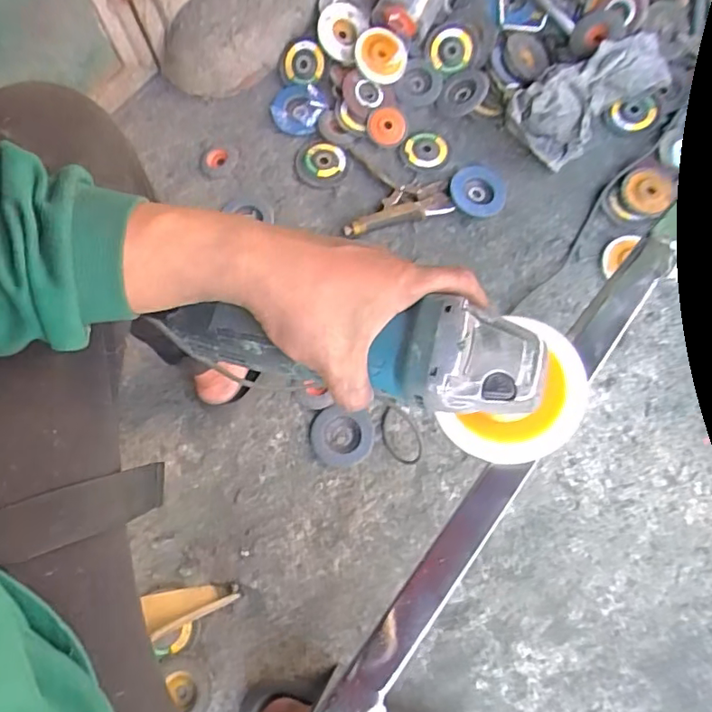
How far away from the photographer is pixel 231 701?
2.384 feet

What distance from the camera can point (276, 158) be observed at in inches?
39.47

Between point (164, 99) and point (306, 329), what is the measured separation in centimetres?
89.2

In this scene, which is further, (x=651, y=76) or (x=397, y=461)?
(x=651, y=76)

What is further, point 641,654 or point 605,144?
point 605,144

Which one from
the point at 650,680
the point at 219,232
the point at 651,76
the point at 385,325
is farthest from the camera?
the point at 651,76

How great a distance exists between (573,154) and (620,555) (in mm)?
653

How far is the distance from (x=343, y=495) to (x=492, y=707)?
0.330 m

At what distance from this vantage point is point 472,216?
951mm

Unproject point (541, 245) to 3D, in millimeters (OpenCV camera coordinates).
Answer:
(313, -186, 942)

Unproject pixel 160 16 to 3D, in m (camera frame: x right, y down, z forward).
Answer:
(-0.332, -0.576, 0.949)

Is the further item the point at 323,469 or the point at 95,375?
the point at 323,469

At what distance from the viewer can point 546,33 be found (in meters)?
1.044

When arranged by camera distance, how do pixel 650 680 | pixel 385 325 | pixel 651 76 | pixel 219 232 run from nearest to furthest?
pixel 219 232 < pixel 385 325 < pixel 650 680 < pixel 651 76

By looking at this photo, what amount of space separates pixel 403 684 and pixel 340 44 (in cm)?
102.3

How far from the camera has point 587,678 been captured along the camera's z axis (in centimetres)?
72.7

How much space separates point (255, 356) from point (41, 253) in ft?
0.447

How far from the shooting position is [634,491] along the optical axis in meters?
0.806

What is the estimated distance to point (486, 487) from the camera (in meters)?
0.366

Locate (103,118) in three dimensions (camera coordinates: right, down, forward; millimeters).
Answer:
(-168, -158, 372)

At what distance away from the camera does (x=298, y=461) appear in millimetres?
829

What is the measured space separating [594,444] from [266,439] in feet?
1.605

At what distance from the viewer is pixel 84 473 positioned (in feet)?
1.110
